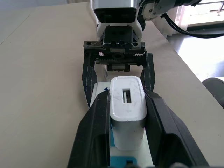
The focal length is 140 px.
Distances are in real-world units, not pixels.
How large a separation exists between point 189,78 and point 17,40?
1.110 feet

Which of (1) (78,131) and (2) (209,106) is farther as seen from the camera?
(2) (209,106)

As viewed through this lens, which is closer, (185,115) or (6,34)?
(185,115)

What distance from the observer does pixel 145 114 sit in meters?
0.08

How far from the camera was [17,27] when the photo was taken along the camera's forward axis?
1.129 feet

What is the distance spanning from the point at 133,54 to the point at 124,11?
5.2 centimetres

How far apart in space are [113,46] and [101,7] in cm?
3.9

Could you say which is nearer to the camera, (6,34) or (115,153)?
(115,153)

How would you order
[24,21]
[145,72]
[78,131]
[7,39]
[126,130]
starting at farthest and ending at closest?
[24,21]
[7,39]
[145,72]
[126,130]
[78,131]

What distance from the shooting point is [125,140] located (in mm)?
93

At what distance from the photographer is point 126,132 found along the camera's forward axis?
86 mm

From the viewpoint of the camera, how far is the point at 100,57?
16.5cm

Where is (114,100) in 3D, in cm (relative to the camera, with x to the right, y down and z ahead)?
(0.1, 1.0, 8.7)

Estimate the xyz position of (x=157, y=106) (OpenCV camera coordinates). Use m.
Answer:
(0.025, 0.012, 0.074)

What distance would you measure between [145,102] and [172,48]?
0.20 metres

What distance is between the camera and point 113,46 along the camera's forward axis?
5.70 inches

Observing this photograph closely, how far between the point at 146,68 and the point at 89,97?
0.07m

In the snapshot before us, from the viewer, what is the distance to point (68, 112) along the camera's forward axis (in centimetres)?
15.9

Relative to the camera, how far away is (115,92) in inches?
3.66

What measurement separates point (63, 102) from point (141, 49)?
0.11m

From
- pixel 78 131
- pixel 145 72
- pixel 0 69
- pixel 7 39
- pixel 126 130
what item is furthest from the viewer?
pixel 7 39

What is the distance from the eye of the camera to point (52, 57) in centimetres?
23.9

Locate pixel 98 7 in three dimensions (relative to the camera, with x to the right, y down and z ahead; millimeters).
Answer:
(-12, -67, 118)
